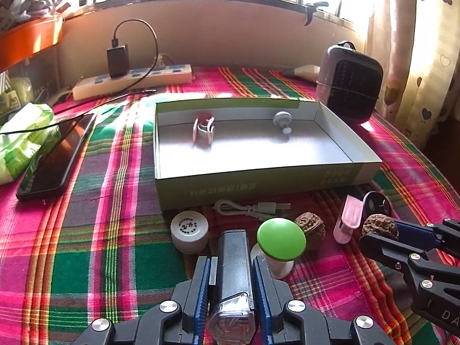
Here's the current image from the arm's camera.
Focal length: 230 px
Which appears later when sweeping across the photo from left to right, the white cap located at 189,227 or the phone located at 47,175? the white cap
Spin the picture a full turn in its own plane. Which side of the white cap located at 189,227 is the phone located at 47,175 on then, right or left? left
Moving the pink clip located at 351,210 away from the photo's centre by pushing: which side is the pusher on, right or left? left
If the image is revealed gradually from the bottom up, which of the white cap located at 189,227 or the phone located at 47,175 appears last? the phone
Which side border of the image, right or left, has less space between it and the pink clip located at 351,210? right
